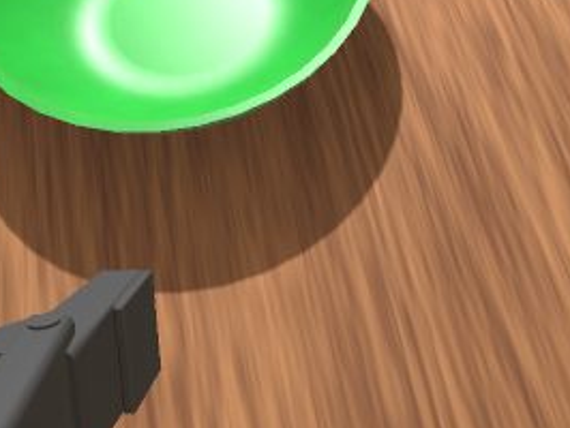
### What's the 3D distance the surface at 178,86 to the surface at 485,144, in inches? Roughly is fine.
Best guess: 4 inches.

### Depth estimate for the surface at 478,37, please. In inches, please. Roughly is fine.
10 inches.

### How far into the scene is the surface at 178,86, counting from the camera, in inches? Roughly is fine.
Somewhere near 10 inches.

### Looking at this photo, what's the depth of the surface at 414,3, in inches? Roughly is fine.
Roughly 10 inches.

